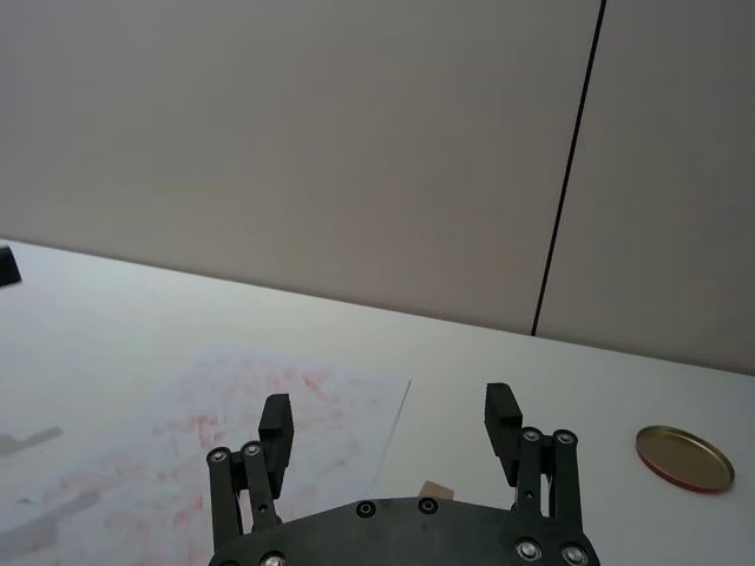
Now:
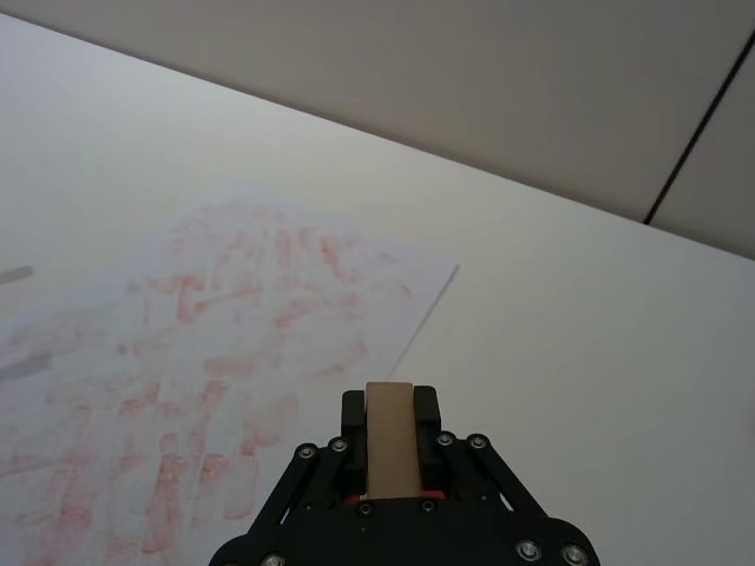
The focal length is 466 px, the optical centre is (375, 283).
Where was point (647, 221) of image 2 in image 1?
[533, 333]
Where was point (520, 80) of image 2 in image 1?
[426, 248]
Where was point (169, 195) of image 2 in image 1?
[166, 358]
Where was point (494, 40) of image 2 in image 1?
[404, 224]
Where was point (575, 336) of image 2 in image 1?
hidden
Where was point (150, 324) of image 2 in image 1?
[180, 455]
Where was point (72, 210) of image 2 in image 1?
[84, 379]
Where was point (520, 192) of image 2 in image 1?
[441, 325]
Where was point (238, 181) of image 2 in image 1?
[222, 341]
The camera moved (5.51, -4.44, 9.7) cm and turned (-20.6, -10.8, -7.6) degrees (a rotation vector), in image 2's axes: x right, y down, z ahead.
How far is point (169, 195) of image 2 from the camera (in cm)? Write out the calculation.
Match in image 1: (166, 358)
Lens distortion: small
With the camera's turn undone = (166, 358) rotated by (20.6, 10.8, 7.6) degrees = (266, 168)
Parallax in x = 266 - 169 = 97 px
Pixels from centre = 266 - 375 = -109 px
Depth = (focal length * move right - pixels from centre * move ahead) / parallax = (466 * 5.51 - (-109) * 9.7) / 97 = (2567.66 - (-1057.3)) / 97 = 3624.96 / 97 = 37.4 cm
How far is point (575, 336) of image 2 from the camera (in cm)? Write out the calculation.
Match in image 1: hidden, so can't triangulate
Estimated depth ~ 29.5 cm
